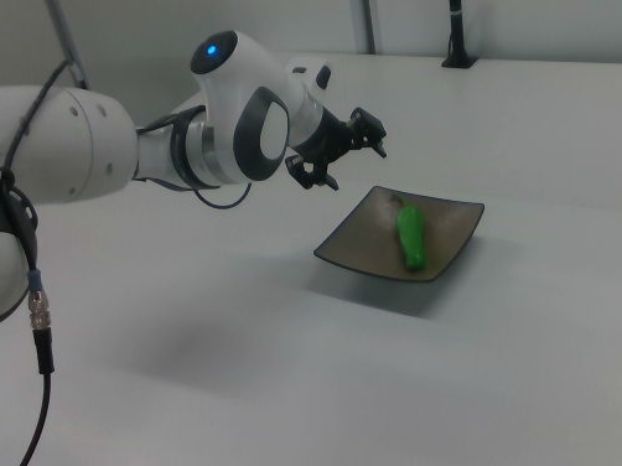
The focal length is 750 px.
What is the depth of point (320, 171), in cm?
111.3
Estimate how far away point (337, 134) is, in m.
1.05
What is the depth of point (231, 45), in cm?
88.0
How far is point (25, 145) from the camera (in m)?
0.63
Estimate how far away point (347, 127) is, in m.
1.07
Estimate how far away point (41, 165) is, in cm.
64.0
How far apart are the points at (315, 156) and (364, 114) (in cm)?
9.7
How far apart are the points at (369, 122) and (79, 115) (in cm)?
48.5
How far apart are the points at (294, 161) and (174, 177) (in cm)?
21.9
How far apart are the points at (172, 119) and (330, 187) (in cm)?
30.6
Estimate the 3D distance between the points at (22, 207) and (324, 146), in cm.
49.8
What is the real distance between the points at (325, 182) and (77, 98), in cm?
50.9
